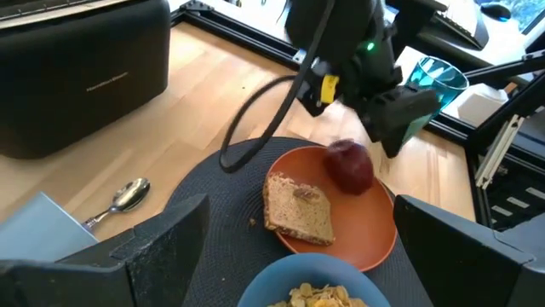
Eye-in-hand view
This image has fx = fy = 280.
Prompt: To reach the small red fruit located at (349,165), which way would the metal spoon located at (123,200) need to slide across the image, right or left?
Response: Right.

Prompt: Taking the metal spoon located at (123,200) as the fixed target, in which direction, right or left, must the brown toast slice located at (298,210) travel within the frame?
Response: Left.

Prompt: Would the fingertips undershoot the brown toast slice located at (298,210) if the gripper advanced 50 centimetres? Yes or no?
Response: No.

